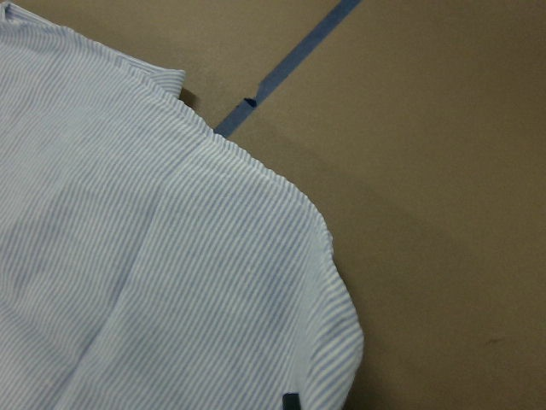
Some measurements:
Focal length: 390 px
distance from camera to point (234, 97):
0.224 m.
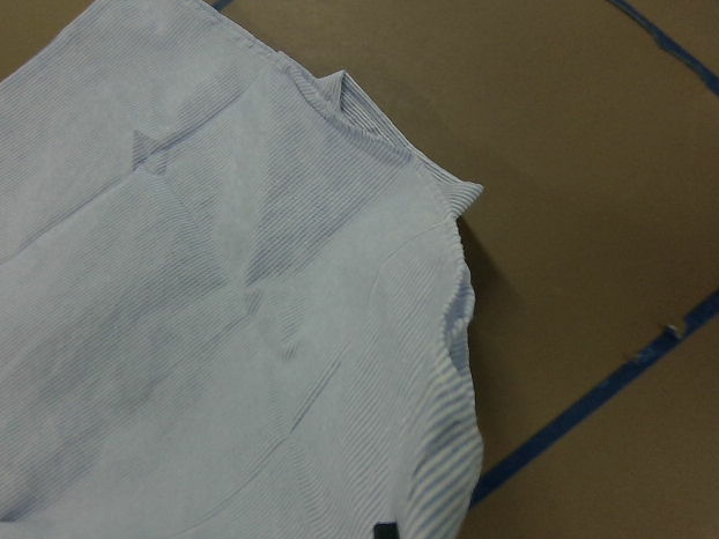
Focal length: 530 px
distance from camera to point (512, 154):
0.349 m.
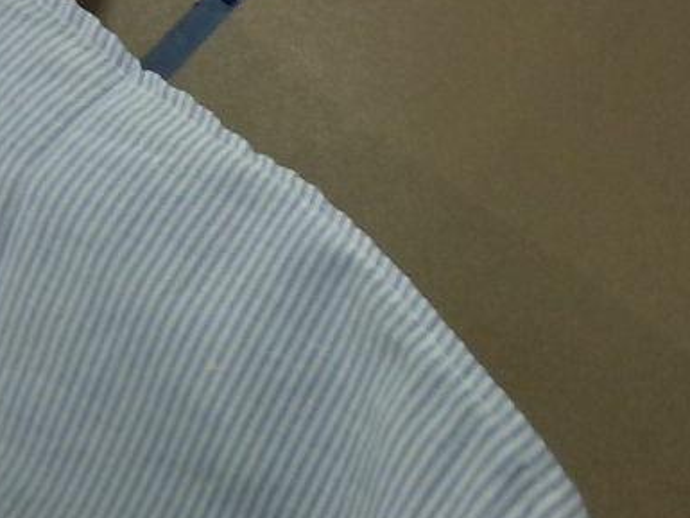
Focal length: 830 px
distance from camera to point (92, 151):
0.171 m.
